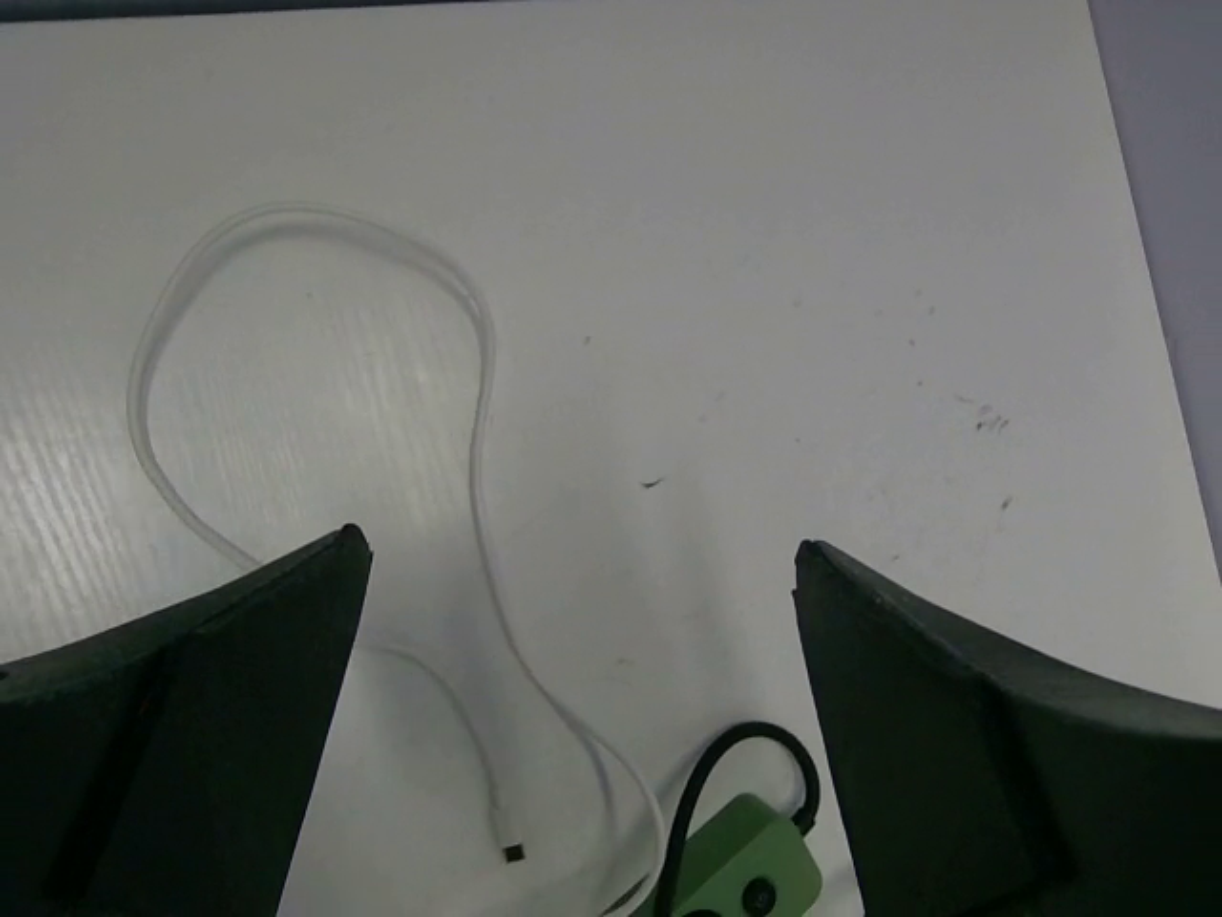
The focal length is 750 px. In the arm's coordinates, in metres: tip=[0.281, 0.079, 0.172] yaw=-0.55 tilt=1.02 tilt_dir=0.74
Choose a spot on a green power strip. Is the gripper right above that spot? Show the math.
Green power strip: pixel (749, 864)
Spot straight below the gripper: (426, 536)
Error right in the picture ≈ 0.132 m
Error up in the picture ≈ -0.137 m
Picture right, in the arm's axes = (cos(yaw), sin(yaw)) = (cos(-0.55), sin(-0.55)) = (0.853, -0.523)
Picture up, in the arm's axes = (-sin(yaw), cos(yaw)) = (0.523, 0.853)
Move = error right × picture right + error up × picture up = 0.132 × (0.853, -0.523) + (-0.137) × (0.523, 0.853) = (0.041, -0.186) m
New position = tip + move = (0.281, 0.079) + (0.041, -0.186) = (0.322, -0.107) m
Length of the move = √(0.041² + (-0.186)²) = 0.190 m
Lined up (within 0.02 m)? 0.190 ≥ 0.02, so no
